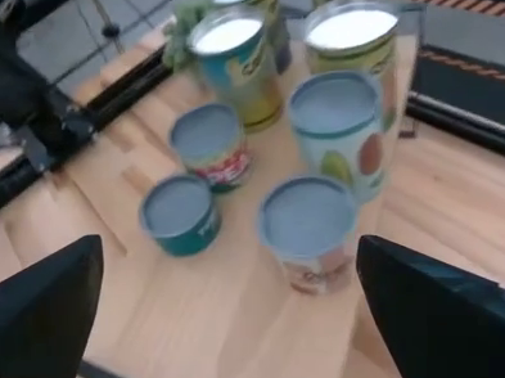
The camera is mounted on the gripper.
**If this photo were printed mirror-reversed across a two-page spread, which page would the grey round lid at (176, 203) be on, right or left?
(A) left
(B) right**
(B)

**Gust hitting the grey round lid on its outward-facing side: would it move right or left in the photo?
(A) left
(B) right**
(B)

